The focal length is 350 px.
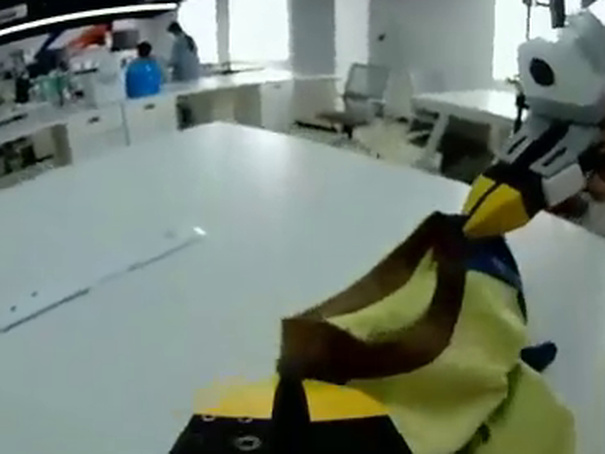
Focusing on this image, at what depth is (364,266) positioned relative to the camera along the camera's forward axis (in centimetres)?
38.2

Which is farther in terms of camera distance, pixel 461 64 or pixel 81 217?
pixel 461 64

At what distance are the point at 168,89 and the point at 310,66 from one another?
7.000 ft

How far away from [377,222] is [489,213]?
267 millimetres

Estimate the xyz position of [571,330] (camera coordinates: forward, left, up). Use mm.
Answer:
(275, -286, -106)

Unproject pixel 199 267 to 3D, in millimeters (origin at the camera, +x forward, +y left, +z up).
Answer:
(377, 116, -46)

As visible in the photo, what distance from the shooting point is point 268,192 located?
564mm

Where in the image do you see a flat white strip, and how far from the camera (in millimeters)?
(95, 277), 350 millimeters

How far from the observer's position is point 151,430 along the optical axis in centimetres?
19.9

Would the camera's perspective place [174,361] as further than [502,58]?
No

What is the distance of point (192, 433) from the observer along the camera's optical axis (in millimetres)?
75

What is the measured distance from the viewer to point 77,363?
0.24m

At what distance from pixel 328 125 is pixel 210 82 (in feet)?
4.38

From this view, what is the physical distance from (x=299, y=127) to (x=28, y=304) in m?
3.52

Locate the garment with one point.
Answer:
(469, 356)

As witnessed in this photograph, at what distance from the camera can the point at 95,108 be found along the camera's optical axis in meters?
1.86

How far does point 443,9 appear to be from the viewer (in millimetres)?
3533

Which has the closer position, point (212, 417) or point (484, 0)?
point (212, 417)

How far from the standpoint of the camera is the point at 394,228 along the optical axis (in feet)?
1.50
